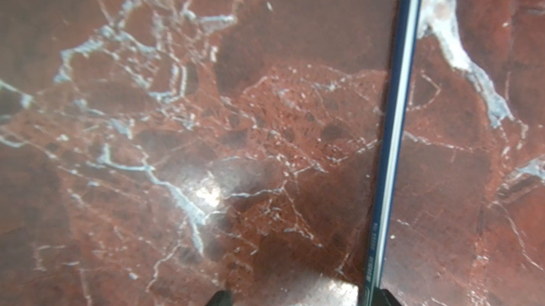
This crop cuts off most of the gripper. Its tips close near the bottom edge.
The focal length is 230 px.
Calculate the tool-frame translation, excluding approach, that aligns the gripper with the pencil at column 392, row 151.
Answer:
right 3.6 centimetres and up 5.4 centimetres
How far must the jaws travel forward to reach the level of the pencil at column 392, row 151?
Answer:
2.0 centimetres
